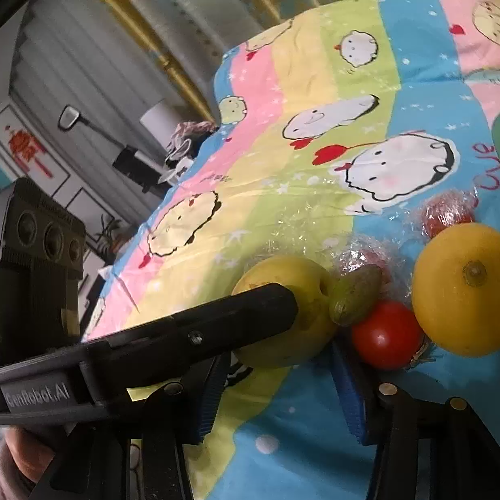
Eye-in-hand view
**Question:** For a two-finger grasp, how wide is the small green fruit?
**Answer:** 0.7 inches

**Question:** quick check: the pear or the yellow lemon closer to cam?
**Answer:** the yellow lemon

